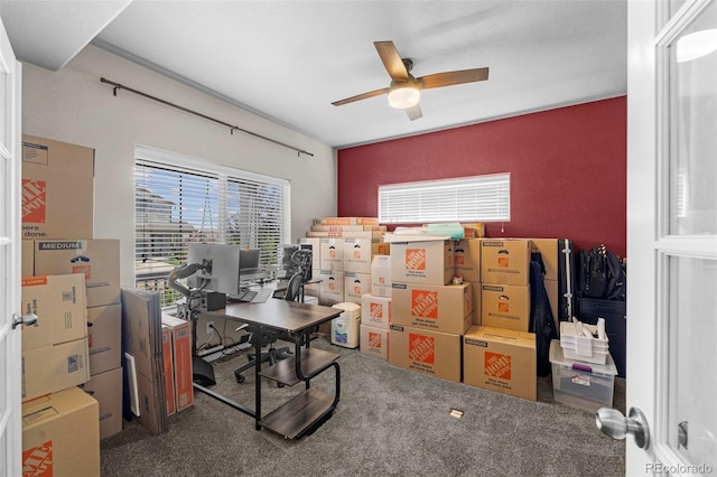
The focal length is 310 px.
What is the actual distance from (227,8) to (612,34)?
8.89 feet

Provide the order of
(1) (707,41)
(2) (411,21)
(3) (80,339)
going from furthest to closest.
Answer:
(2) (411,21), (3) (80,339), (1) (707,41)

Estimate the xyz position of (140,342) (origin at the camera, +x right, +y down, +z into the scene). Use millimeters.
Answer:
(-1444, 687, 2059)

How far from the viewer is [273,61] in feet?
8.64

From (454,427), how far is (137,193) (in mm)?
3188

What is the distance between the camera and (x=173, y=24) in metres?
2.16

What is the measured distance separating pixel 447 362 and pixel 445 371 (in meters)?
0.09

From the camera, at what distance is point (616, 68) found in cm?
273

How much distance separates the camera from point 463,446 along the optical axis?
1.90 meters

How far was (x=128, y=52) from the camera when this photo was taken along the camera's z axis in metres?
2.50

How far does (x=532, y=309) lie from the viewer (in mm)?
3066

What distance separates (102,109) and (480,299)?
3.66 meters

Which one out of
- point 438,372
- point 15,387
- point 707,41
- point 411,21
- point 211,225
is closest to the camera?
point 707,41

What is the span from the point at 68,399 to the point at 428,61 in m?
3.33

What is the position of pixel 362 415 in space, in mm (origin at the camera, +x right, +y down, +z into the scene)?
(28, 1259, 2203)

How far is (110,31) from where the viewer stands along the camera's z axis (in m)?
2.25

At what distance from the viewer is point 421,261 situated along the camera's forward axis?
3.00 m

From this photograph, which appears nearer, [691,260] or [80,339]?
[691,260]

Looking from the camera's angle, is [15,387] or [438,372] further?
[438,372]

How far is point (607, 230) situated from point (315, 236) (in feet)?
11.3

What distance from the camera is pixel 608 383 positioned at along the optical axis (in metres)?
2.28

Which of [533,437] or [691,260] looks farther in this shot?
[533,437]

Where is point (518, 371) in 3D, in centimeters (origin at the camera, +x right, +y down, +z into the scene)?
(128, 107, 250)
